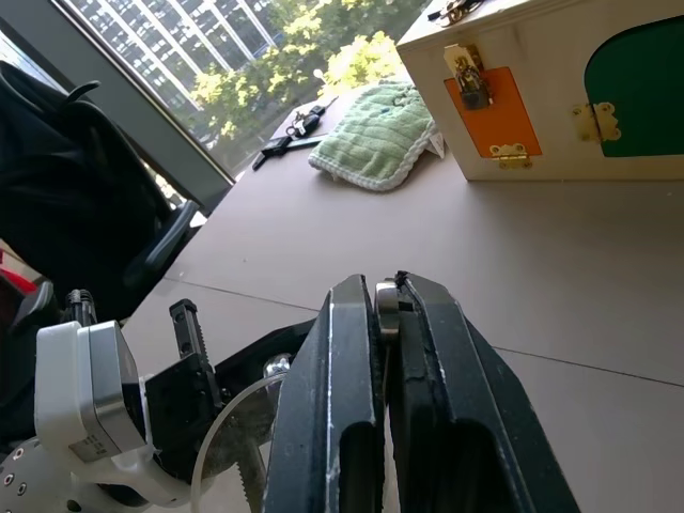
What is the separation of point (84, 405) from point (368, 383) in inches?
4.44

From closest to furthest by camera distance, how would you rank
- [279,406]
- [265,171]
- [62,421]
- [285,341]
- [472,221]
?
[279,406] → [62,421] → [285,341] → [472,221] → [265,171]

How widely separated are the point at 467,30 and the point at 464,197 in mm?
137

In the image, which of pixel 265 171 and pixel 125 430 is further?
pixel 265 171

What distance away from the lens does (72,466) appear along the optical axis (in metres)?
0.142

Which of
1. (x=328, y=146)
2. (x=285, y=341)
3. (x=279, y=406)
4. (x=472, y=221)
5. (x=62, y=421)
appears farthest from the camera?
(x=328, y=146)

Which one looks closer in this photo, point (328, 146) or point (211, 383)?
point (211, 383)

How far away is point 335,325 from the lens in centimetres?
7.3

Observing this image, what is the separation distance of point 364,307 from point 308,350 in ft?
0.043

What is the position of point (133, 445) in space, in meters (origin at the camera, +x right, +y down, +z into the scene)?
(-0.071, 0.065, 0.148)

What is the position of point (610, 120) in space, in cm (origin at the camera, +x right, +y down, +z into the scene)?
(14.6, -7.4, 22.5)

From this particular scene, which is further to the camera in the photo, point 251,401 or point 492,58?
point 492,58

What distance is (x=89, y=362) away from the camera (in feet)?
0.460

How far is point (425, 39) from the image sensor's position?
255 mm

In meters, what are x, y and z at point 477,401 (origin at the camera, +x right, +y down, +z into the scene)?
(0.020, 0.020, 0.061)

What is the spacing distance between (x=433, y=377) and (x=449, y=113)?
26.3 centimetres

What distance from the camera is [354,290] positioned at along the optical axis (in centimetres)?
8.4

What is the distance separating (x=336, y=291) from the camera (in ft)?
0.276

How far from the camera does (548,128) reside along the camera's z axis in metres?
0.251

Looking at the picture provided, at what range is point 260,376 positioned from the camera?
18.2 centimetres

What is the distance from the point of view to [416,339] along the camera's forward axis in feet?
0.233
